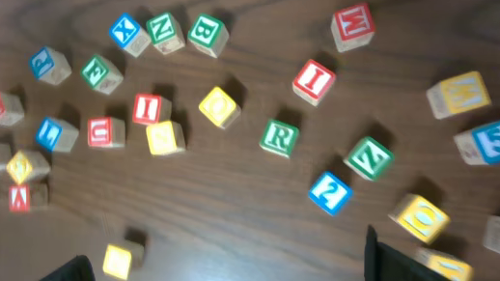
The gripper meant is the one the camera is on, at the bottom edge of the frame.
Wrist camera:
(1) how far forward must the claw go to be level with the yellow block at (463, 90)
Solution: Approximately 0.196 m
(2) How far to the side of the end effector does the yellow block at (463, 90) lie?
Solution: Right: 0.205 m
(3) The yellow block at (463, 90): does the gripper go up or down in its camera picture to point straight at it?
Solution: Up
